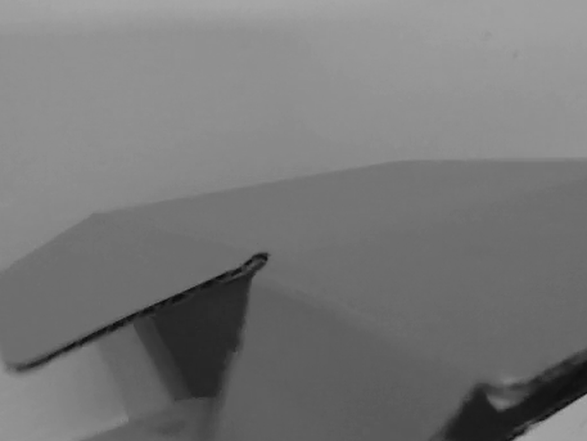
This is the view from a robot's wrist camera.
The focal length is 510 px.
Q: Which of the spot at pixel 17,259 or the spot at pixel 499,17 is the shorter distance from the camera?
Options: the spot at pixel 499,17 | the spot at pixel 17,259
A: the spot at pixel 17,259
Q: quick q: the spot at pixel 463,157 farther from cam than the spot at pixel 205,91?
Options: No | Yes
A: Yes
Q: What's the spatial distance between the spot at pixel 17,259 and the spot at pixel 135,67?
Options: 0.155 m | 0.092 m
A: 0.092 m
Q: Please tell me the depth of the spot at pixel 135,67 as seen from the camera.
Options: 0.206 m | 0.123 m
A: 0.206 m
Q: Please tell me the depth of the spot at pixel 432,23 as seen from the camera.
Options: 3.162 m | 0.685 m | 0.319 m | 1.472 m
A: 0.319 m
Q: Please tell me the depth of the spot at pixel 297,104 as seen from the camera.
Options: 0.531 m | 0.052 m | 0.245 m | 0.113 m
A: 0.245 m
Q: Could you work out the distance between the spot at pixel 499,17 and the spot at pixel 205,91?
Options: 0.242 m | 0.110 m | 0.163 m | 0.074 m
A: 0.242 m
